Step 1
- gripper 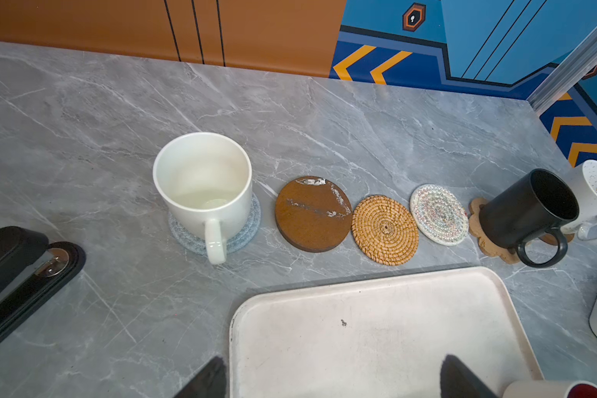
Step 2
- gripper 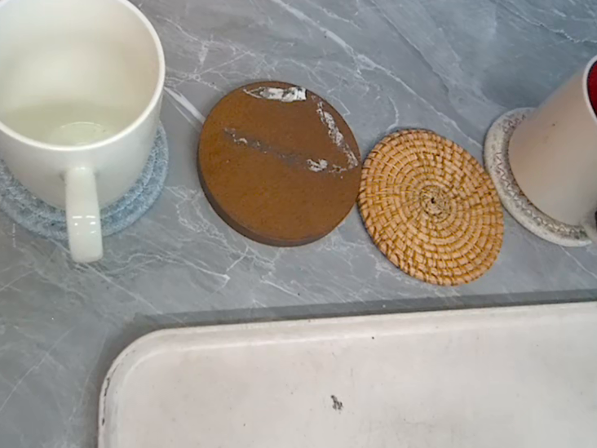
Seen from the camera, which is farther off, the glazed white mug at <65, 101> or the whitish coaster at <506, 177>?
the whitish coaster
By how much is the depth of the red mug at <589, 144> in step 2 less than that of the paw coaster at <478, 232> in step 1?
3.9 inches
